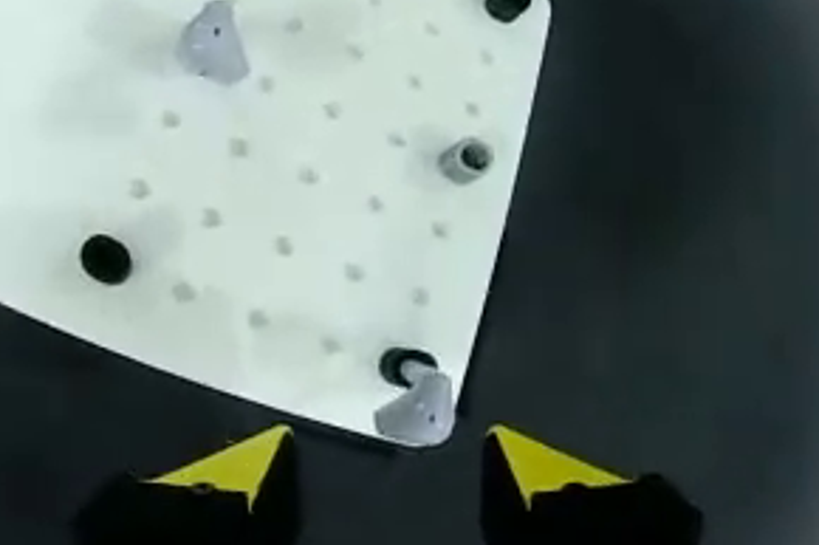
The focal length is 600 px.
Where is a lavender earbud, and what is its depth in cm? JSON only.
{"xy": [410, 399], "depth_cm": 12.8}
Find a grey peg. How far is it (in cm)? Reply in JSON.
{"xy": [467, 162], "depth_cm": 17.4}
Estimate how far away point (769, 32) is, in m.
0.28
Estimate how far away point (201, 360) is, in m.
0.14
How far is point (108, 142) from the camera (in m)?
0.14
